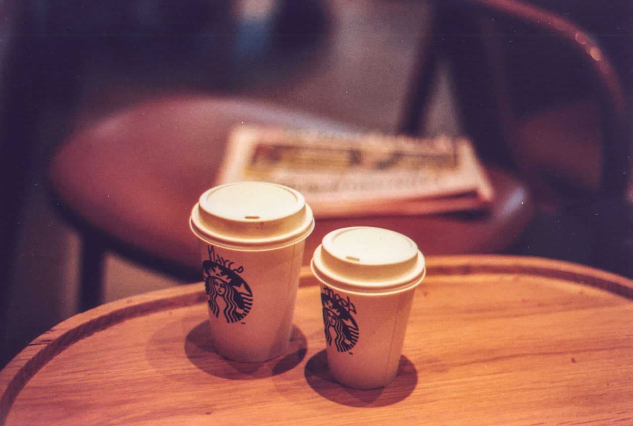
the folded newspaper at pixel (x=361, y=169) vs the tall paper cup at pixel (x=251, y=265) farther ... the folded newspaper
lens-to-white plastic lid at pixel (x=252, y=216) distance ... 61.7 cm
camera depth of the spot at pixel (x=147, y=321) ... 72.4 cm
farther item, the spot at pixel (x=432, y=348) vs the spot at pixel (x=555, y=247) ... the spot at pixel (x=555, y=247)
